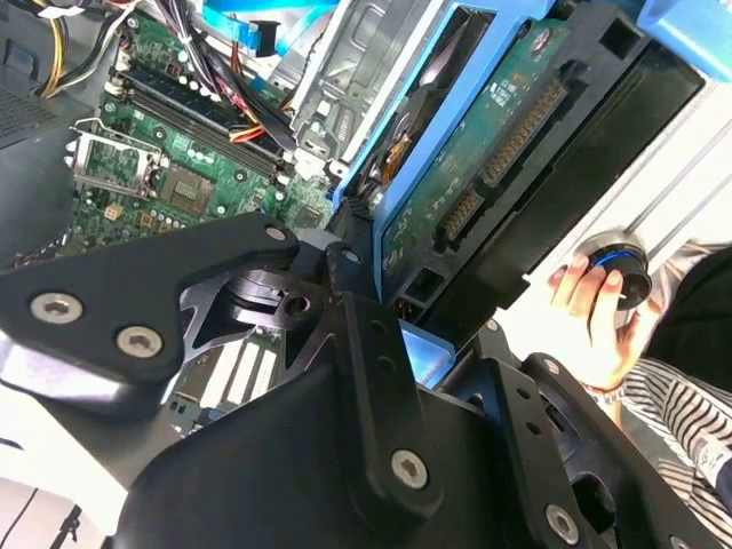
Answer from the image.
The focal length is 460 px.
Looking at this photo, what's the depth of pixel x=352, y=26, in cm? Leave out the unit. 22.3
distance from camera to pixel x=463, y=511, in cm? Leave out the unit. 6.8
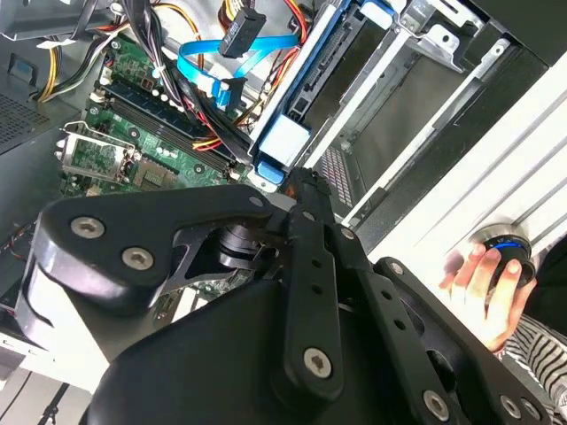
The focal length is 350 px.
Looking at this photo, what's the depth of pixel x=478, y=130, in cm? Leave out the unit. 18.5
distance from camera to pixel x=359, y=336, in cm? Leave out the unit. 8.4
